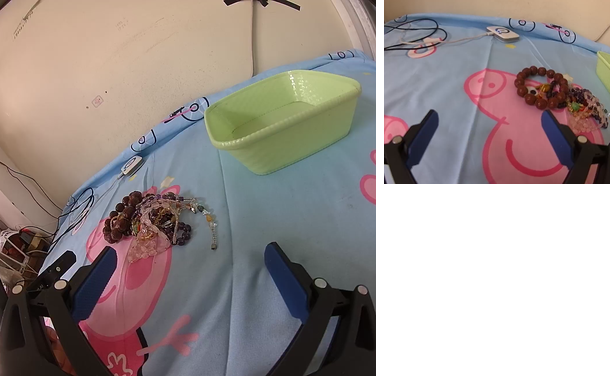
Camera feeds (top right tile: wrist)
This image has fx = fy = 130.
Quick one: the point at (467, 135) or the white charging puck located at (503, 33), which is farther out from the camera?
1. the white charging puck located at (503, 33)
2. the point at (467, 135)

1

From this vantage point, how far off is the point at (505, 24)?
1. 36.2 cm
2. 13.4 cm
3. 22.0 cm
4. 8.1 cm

1

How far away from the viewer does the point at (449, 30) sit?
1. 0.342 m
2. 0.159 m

1

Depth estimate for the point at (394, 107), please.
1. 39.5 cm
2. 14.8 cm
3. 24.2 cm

2

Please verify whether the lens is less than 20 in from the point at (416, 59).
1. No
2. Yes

2

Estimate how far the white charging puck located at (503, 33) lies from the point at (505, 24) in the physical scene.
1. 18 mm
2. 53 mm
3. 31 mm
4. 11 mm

2

